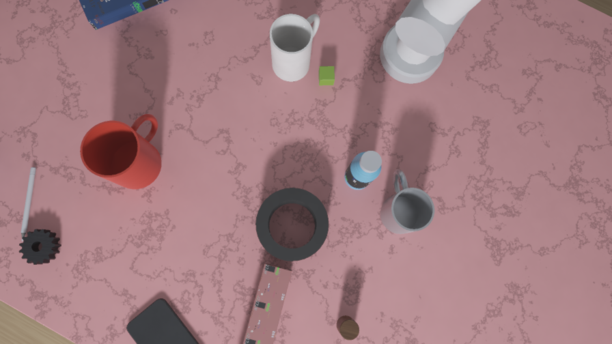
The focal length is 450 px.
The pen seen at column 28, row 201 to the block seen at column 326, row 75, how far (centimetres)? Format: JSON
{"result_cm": 53.6}
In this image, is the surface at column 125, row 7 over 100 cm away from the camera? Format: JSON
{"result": false}
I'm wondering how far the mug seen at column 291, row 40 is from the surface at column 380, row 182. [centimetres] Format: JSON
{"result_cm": 29.1}
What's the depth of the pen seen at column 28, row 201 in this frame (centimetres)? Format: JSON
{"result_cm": 72.8}
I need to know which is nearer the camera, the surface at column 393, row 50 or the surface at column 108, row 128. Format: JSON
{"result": "surface at column 108, row 128"}
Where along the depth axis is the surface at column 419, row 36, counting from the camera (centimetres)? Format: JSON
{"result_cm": 66.2}
